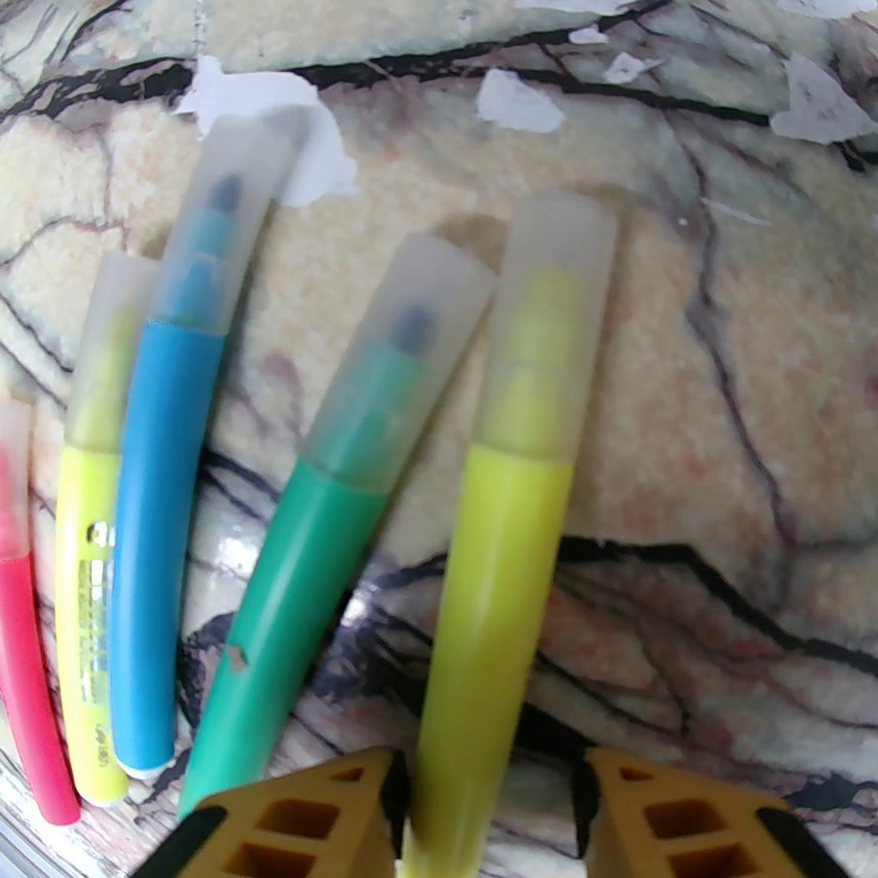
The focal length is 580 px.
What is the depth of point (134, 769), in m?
0.088
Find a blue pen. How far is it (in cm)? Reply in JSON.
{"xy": [245, 159], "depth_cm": 8.2}
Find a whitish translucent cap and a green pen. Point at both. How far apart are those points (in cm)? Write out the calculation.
Whitish translucent cap: pixel (546, 321), depth ~ 8.1 cm
Green pen: pixel (421, 318), depth ~ 8.6 cm
Difference in the image plane ~ 1.9 cm
Depth difference = 8.6 - 8.1 = 0.5 cm
Total distance = sqrt(difference in the image plane**2 + depth difference**2) = sqrt(1.9**2 + 0.5**2) = 2.0 cm
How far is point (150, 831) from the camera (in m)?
0.109
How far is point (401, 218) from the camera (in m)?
0.086
